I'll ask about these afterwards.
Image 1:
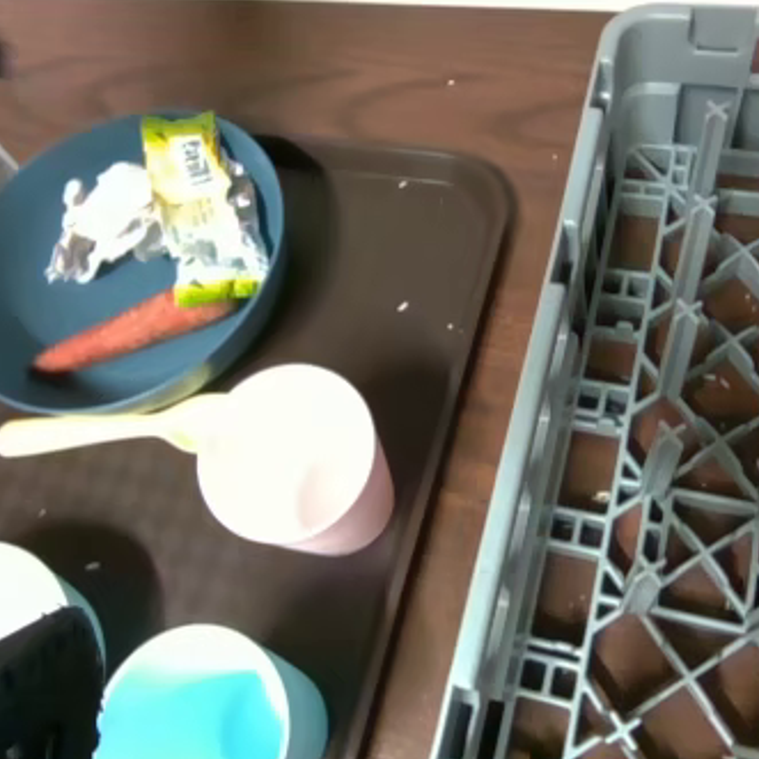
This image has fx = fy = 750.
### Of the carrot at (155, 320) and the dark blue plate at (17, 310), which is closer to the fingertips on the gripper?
carrot

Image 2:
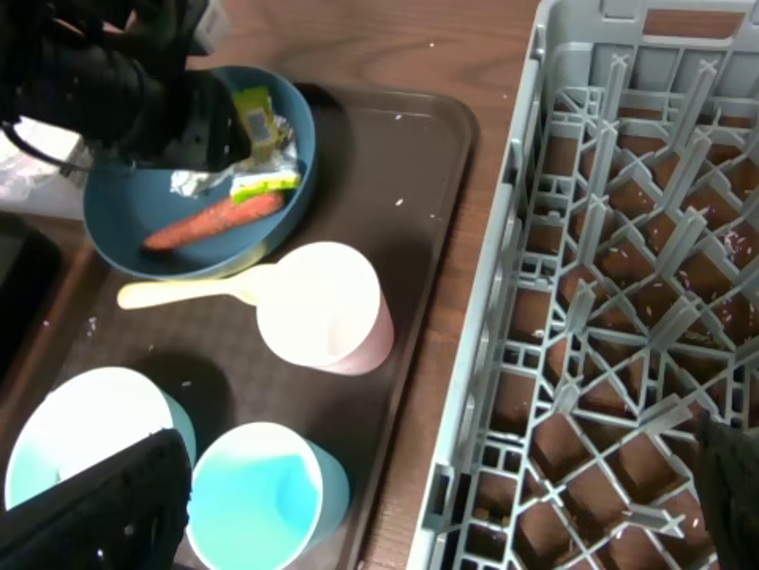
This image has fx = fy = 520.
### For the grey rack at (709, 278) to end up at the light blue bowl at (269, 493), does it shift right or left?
left

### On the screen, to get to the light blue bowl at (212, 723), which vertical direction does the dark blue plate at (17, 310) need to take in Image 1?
down

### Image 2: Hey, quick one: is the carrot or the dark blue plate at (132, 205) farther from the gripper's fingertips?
dark blue plate

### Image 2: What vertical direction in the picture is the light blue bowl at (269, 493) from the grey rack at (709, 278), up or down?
down

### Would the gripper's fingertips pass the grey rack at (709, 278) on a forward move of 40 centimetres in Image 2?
Yes

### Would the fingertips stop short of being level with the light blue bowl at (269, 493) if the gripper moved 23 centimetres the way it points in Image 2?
No

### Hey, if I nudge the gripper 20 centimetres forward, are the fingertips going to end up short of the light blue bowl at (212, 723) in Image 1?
No

